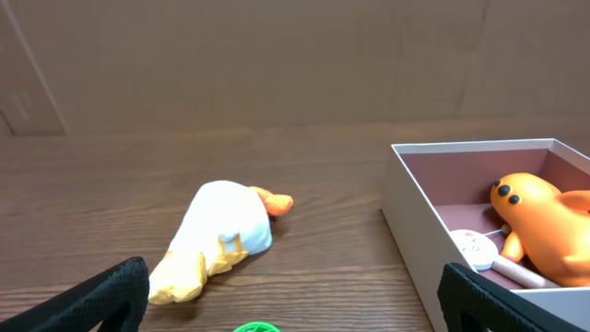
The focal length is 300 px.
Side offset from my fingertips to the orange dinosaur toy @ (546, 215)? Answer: right 23.8 centimeters
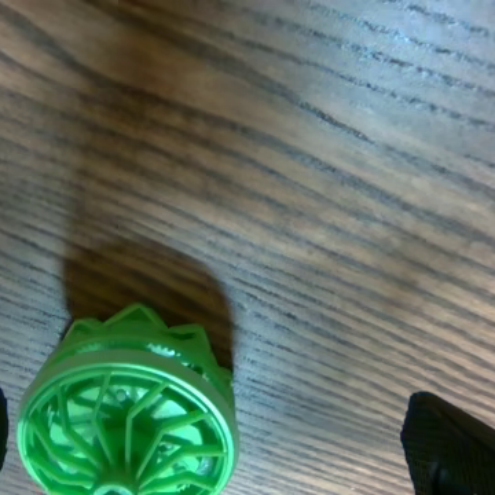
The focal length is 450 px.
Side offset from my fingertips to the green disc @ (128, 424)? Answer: left 1.6 centimeters
